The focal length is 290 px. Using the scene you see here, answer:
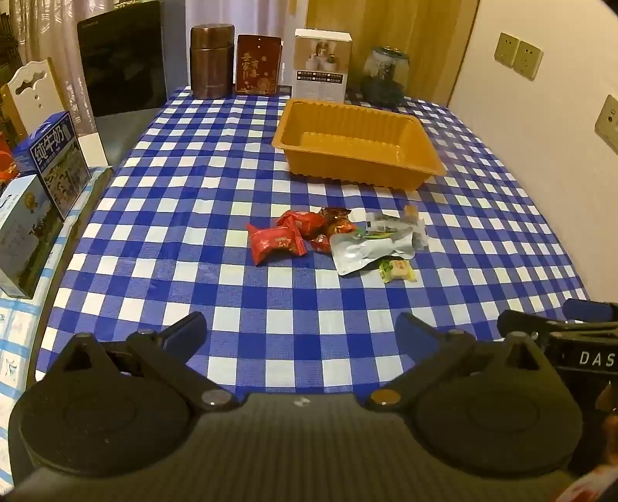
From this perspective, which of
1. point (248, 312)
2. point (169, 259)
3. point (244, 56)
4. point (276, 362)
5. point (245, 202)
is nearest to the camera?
point (276, 362)

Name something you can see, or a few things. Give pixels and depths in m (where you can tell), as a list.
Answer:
- small green-and-yellow sweet [398, 270]: 0.338 m
- white carton [321, 64]: 0.583 m
- silver pouch [369, 249]: 0.343 m
- brown canister [211, 60]: 0.566 m
- red box [258, 64]: 0.605 m
- glass jar [384, 75]

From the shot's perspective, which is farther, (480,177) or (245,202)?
(480,177)

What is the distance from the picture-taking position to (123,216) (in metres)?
0.359

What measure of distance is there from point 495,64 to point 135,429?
36.74 inches

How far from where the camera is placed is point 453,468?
0.035 m

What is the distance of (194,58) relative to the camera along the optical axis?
0.558 m

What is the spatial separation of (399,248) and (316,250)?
10.8 cm

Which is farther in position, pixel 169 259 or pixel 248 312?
pixel 169 259

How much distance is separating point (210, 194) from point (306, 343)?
0.257 m

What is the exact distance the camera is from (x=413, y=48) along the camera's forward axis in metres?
0.660

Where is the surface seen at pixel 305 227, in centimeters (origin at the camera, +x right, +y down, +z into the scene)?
(0.4, -2.1, 35.1)

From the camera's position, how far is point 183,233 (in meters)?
0.353

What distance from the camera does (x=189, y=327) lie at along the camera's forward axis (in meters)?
0.111

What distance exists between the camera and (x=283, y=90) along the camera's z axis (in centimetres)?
71.6

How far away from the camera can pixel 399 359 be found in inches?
10.72

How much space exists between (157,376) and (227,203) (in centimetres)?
35.3

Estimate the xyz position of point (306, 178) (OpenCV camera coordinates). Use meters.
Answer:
(0.007, -0.108, 0.460)
